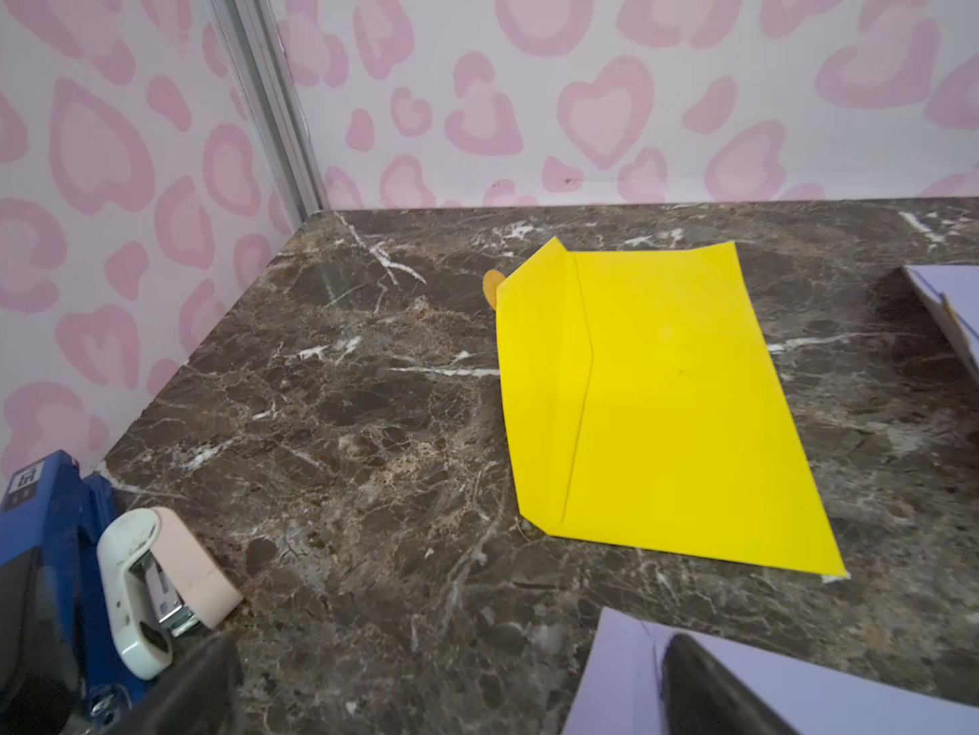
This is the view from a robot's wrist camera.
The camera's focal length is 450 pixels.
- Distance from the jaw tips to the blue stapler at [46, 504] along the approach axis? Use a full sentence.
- Only counting the approach direction, the blue stapler at [46, 504] is forward of the fingertip plane by 3.7 in.
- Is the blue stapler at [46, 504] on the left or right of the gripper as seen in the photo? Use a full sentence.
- With respect to the fingers, the blue stapler at [46, 504] is located on the left.
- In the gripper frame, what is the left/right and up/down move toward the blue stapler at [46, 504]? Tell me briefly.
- Shift 6.9 in left and 1.5 in down.
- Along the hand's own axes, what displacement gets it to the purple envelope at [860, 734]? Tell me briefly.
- Move 5.1 in right, 2.5 in down and 0.8 in forward.
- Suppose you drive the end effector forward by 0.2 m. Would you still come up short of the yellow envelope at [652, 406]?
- No.
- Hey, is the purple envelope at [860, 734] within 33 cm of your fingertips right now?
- Yes.
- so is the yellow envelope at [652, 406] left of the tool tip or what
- No.
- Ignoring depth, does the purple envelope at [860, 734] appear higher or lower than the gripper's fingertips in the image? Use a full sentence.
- The purple envelope at [860, 734] is lower in the image.
